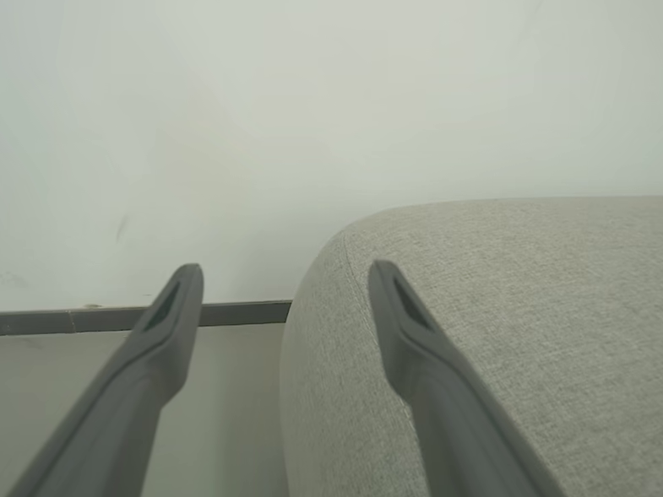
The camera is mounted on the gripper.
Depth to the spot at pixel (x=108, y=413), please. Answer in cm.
6.4
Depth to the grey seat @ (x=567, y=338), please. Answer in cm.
23.1
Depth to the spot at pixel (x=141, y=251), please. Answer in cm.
63.6
